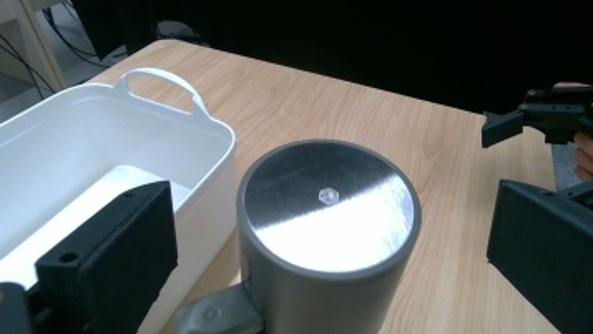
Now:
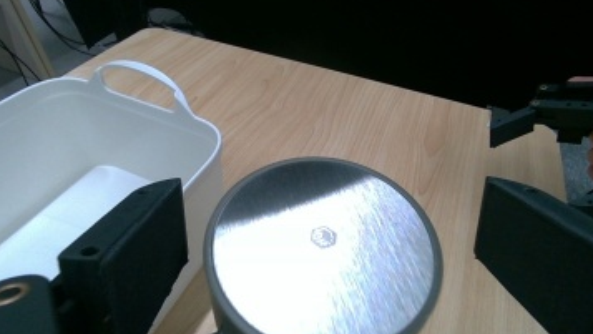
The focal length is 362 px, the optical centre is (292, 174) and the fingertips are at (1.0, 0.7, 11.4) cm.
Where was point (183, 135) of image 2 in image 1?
[199, 135]
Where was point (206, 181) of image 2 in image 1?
[220, 177]
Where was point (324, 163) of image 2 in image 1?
[333, 145]
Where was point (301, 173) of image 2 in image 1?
[311, 153]
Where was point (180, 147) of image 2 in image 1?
[195, 146]
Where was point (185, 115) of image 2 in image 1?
[202, 116]
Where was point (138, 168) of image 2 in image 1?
[154, 167]
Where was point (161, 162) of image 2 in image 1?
[176, 161]
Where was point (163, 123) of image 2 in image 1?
[181, 124]
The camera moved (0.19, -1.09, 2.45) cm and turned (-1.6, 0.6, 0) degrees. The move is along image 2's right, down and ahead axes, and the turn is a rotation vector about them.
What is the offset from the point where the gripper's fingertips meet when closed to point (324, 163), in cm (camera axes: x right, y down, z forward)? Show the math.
Same point in image 1: (333, 145)
Lens distortion: small
Corrected for the turn = (333, 145) rotated by (1.6, -0.6, 0) degrees = (329, 135)
Disparity in y = 135 - 163 = -28 px
Pixels from centre = 135 - 174 = -39 px
Depth = (focal length * move down - pixels from centre * move ahead) / disparity = (362 * (-1.09) - (-39) * 2.45) / (-28) = (-394.58 - (-95.55)) / (-28) = -299.03 / (-28) = 10.7 cm
Right of the camera = (x - centre x) * depth / focal length = (324 - 292) * 10.7 / 362 = 0.9 cm
Down from the camera = (y - centre y) * depth / focal length = (163 - 174) * 10.7 / 362 = -0.3 cm
From the fingertips = (right, down, depth) - fingertips = (0.9, -0.3, 10.7) - (1.0, 0.7, 11.4) = (-0.1, -1.0, -0.7) cm
Between the fingers? maybe
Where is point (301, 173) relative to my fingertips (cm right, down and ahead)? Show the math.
Same point in image 1: (311, 153)
Lens distortion: small
Corrected for the turn = (311, 153) rotated by (1.6, -0.6, 0) degrees = (307, 143)
Disparity in y = 143 - 173 = -30 px
Pixels from centre = 143 - 174 = -31 px
Depth = (focal length * move down - pixels from centre * move ahead) / disparity = (362 * (-1.09) - (-31) * 2.45) / (-30) = (-394.58 - (-75.95)) / (-30) = -318.63 / (-30) = 10.6 cm
Right of the camera = (x - centre x) * depth / focal length = (301 - 292) * 10.6 / 362 = 0.3 cm
Down from the camera = (y - centre y) * depth / focal length = (173 - 174) * 10.6 / 362 = 0.0 cm
From the fingertips = (right, down, depth) - fingertips = (0.3, 0.0, 10.6) - (1.0, 0.7, 11.4) = (-0.7, -0.7, -0.8) cm
Between the fingers? yes
